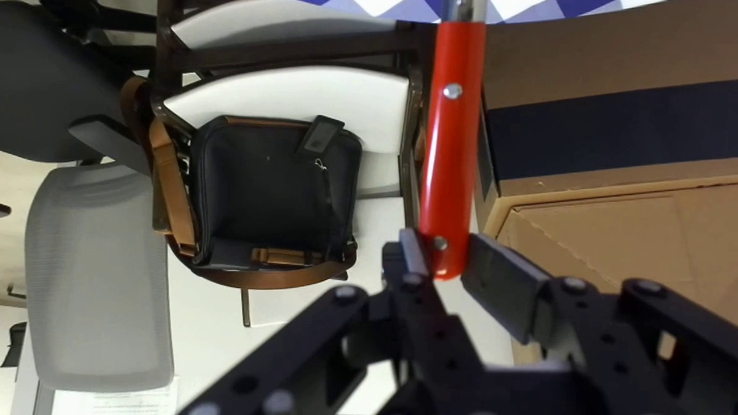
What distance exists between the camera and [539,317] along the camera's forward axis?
10.4 cm

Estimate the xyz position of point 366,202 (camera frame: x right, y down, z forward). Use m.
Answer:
(-0.008, -0.015, 1.272)

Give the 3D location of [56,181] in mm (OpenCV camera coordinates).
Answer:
(-895, -74, 1286)

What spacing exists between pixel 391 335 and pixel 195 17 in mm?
891

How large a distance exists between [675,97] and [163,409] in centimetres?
152.1

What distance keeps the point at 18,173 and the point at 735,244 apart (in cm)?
274.4

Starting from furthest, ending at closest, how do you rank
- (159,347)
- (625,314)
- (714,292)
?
(159,347) → (714,292) → (625,314)

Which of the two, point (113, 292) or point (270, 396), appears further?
point (113, 292)

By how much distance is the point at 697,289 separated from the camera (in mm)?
843

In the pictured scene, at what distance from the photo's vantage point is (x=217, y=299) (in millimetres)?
1351

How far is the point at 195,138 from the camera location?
880 mm

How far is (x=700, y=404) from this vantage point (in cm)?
10.1

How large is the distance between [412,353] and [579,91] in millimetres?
955

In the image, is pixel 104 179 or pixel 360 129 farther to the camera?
pixel 104 179

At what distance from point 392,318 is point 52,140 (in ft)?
4.39

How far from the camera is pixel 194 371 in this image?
4.378ft

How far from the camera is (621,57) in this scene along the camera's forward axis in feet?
3.04

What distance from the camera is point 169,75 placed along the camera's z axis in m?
0.88

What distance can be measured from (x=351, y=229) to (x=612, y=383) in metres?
1.12

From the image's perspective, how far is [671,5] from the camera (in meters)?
0.95

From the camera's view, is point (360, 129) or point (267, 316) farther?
point (267, 316)

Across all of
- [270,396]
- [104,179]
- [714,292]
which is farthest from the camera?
[104,179]

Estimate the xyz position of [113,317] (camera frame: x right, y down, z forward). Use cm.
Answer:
(-65.8, 28.3, 115.8)
